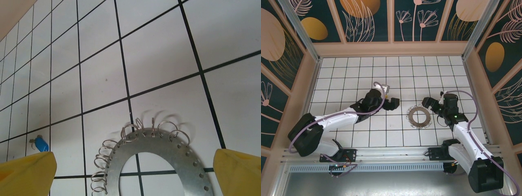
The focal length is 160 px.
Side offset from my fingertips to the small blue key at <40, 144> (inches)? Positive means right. -7.4
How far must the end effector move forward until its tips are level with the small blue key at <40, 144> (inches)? 7.4
